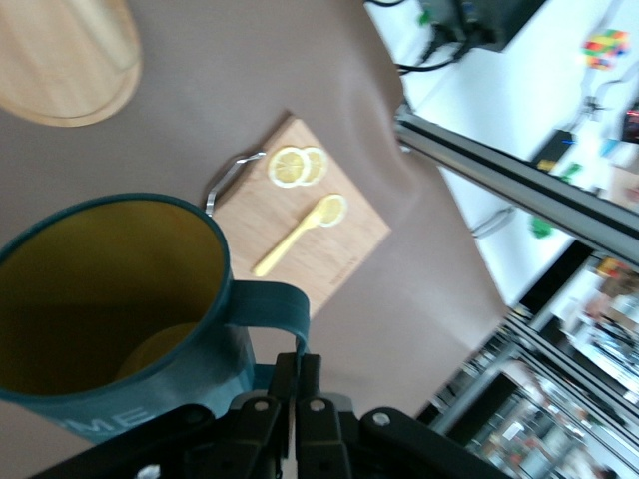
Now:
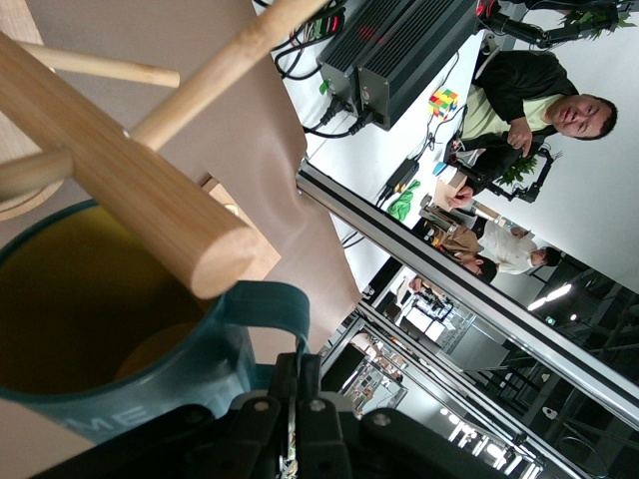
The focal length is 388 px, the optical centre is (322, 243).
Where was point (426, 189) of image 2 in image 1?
[593, 177]
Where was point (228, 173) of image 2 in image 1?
[311, 112]
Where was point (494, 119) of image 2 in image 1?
out of view
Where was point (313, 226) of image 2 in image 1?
[428, 198]
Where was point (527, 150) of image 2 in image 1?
out of view
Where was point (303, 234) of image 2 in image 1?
[416, 207]
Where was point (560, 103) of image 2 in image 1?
out of view
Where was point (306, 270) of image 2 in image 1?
[426, 257]
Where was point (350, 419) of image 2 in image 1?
on the gripper
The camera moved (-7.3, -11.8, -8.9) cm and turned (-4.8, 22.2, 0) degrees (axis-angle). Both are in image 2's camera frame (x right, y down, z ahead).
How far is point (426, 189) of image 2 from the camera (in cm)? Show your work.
Match in image 1: (593, 177)
Lens distortion: small
Corrected for the turn = (593, 177) rotated by (4.8, -22.2, 0) degrees = (412, 156)
Disparity in y = 156 - 189 = -33 px
Pixels from centre = 156 - 243 = -87 px
Depth = (focal length * move down - pixels from centre * move ahead) / disparity = (388 * (-11.8) - (-87) * (-8.9)) / (-33) = (-4578.4 - 774.3) / (-33) = -5352.7 / (-33) = 162.2 cm
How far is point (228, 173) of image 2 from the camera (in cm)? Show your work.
Match in image 1: (311, 112)
Lens distortion: small
Corrected for the turn = (311, 112) rotated by (4.8, -22.2, 0) degrees = (147, 60)
Disparity in y = 60 - 173 = -113 px
Pixels from centre = 60 - 243 = -183 px
Depth = (focal length * move down - pixels from centre * move ahead) / disparity = (388 * (-11.8) - (-183) * (-8.9)) / (-113) = (-4578.4 - 1628.7) / (-113) = -6207.1 / (-113) = 54.9 cm
